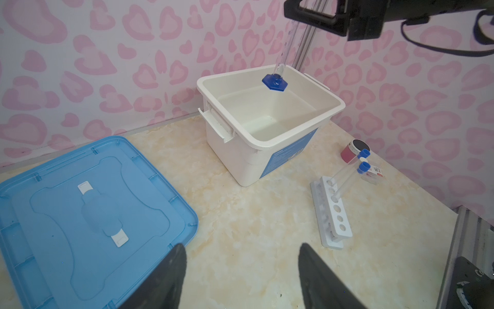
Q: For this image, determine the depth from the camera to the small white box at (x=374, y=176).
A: About 52.0 cm.
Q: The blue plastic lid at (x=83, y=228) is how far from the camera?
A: About 31.6 cm.
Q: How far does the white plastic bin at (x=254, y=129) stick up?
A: About 17.3 cm.
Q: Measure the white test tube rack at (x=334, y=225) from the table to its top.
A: About 5.0 cm.
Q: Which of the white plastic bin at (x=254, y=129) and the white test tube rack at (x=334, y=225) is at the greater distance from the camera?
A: The white plastic bin.
